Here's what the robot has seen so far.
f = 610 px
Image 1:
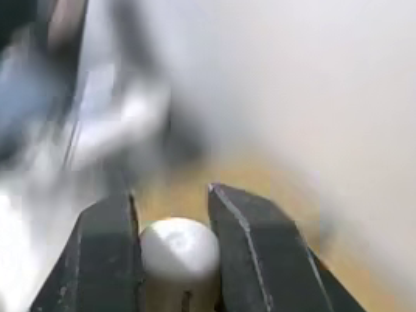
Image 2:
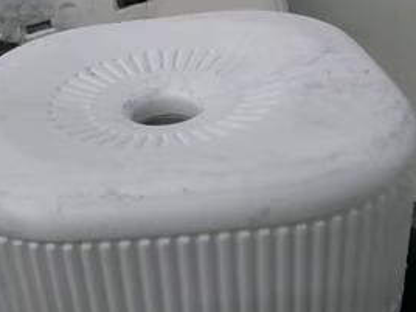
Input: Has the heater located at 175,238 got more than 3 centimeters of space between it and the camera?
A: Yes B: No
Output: A
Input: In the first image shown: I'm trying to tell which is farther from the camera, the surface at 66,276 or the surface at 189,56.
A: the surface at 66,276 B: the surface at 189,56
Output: B
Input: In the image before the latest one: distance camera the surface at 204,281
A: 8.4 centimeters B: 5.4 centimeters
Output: A
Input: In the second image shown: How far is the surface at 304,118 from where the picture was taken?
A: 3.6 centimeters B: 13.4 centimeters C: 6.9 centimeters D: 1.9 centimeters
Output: C
